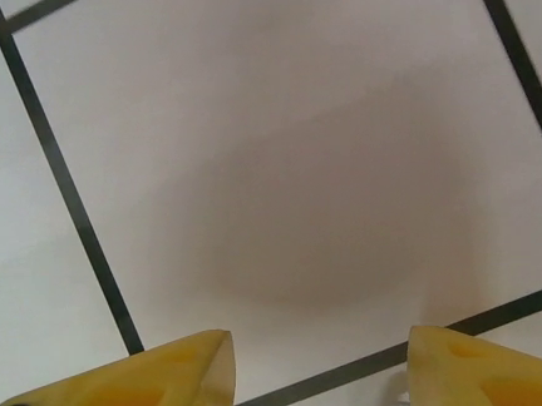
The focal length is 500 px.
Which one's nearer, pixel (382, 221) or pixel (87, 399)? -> pixel (87, 399)
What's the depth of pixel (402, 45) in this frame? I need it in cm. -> 9.8 cm
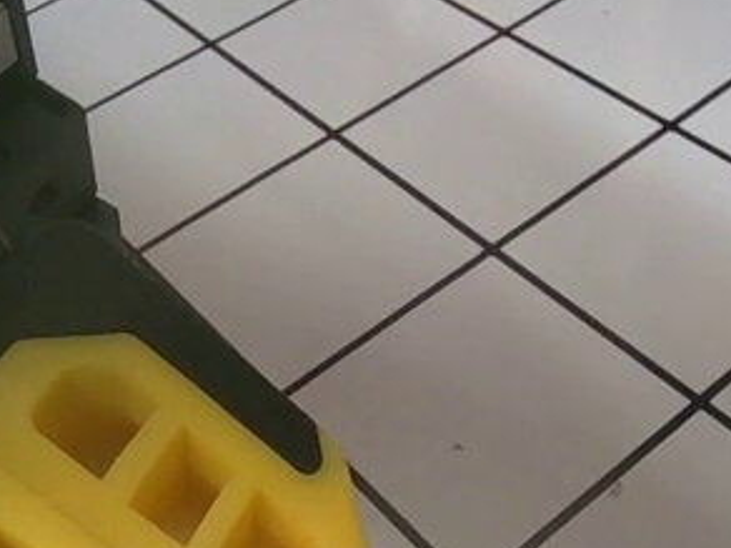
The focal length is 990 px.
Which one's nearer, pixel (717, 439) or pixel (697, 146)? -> pixel (717, 439)
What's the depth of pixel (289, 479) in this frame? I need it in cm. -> 11.2 cm
